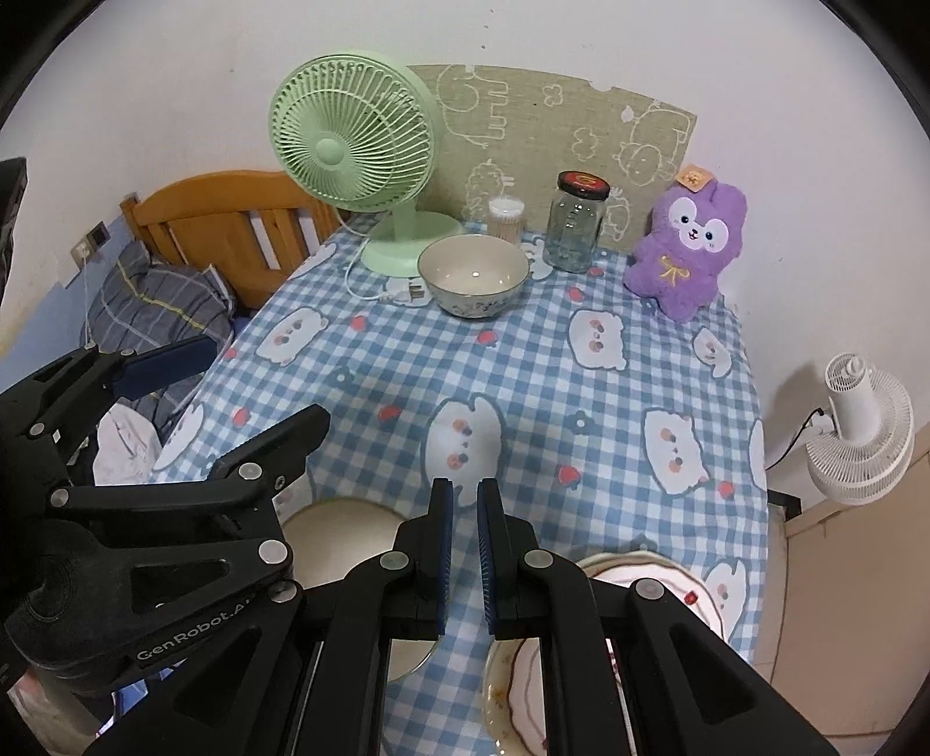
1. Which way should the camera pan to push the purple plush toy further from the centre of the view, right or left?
left
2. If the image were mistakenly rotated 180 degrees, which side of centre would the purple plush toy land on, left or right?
left
